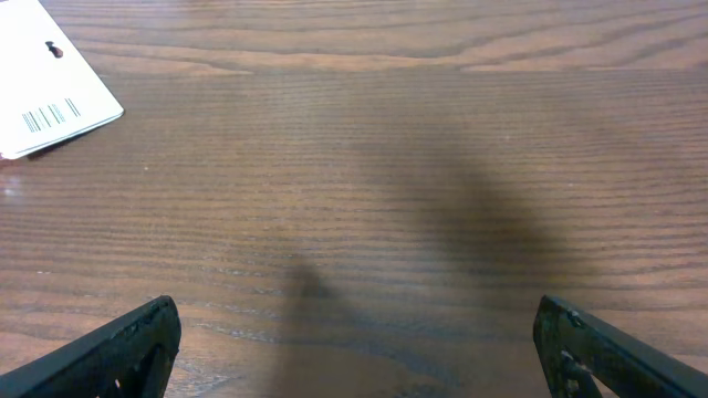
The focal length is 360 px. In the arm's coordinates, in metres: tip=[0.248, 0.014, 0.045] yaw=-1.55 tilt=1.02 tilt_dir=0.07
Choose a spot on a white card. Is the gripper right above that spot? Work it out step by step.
White card: pixel (58, 101)
Where the gripper would land: (360, 365)
Offset right in the picture ≈ -0.193 m
Offset up in the picture ≈ 0.153 m
Picture right, in the arm's axes = (cos(yaw), sin(yaw)) = (cos(-1.55), sin(-1.55)) = (0.021, -1.000)
Picture up, in the arm's axes = (-sin(yaw), cos(yaw)) = (1.000, 0.021)
Move = offset right × picture right + offset up × picture up = -0.193 × (0.021, -1.000) + 0.153 × (1.000, 0.021) = (0.149, 0.196) m
Target = tip + move = (0.248, 0.014) + (0.149, 0.196) = (0.397, 0.210) m
Length of the move = √(0.149² + 0.196²) = 0.246 m
Lined up (within 0.02 m)? 0.246 ≥ 0.02, so no
